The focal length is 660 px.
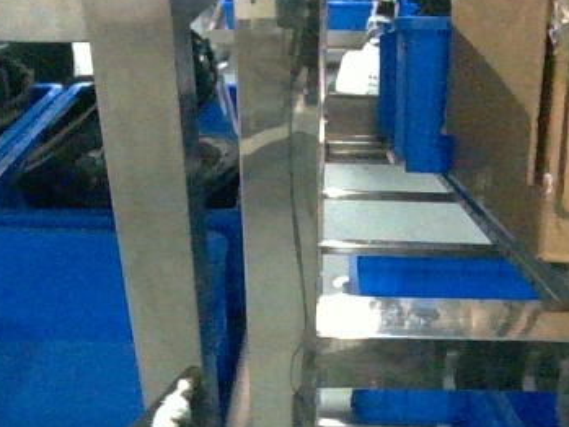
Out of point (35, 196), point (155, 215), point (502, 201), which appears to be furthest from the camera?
point (35, 196)

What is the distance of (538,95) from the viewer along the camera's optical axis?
0.394 meters

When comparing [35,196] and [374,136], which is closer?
[35,196]

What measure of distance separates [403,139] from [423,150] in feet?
0.089

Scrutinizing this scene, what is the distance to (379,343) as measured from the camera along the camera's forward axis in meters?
0.348

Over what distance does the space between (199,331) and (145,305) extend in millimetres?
32

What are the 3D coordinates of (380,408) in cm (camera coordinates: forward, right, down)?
(93.6, 13.9, 28.4)

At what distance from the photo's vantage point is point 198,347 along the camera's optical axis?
0.364 meters

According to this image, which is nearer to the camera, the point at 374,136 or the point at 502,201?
the point at 502,201

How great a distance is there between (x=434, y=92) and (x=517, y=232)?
30.4cm

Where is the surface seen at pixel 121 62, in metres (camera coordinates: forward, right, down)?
(0.292, -0.070, -0.065)

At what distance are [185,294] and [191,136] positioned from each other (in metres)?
0.084

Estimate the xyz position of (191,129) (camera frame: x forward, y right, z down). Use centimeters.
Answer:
(32.1, -4.4, -4.0)

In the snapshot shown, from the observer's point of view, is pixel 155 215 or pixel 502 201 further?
pixel 502 201

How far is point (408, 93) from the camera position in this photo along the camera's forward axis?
732 millimetres

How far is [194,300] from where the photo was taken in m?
0.349

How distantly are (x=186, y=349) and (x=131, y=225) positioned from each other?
8.0 centimetres

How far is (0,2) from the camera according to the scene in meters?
0.287

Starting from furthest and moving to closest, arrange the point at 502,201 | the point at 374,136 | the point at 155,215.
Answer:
1. the point at 374,136
2. the point at 502,201
3. the point at 155,215

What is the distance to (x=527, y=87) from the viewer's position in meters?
0.416

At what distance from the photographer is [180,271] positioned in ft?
1.118

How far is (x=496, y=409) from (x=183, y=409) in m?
0.692

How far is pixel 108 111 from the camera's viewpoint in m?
0.304
